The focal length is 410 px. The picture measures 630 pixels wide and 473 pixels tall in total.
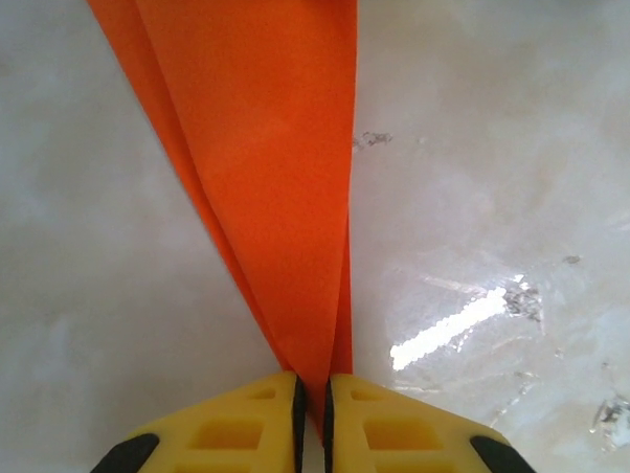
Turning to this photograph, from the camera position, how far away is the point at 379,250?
0.308ft

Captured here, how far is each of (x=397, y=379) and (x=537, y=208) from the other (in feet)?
0.170

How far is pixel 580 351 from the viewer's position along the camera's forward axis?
10.0 centimetres

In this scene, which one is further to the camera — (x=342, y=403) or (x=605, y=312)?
(x=605, y=312)

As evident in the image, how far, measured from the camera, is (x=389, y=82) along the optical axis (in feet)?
0.300

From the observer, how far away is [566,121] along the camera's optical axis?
0.314ft

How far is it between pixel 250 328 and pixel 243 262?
0.015 m

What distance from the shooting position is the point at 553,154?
0.096 metres

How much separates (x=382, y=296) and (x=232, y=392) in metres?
0.039

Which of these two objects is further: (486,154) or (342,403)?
(486,154)

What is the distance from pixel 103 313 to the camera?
8.9 cm

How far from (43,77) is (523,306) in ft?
0.387

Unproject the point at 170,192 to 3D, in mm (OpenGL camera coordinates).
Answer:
(-31, 10, -89)

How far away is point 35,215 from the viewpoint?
8.6 cm

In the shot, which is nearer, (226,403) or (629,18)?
(226,403)

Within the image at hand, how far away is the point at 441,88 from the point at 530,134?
24 mm

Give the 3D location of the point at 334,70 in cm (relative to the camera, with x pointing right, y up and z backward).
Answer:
(0.4, 3.5, -8.8)

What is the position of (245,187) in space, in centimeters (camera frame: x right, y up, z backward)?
(-1.5, 1.0, -8.8)

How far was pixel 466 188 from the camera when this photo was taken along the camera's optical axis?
3.73 inches

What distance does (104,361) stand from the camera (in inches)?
3.54

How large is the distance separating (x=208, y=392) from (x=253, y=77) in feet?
0.230
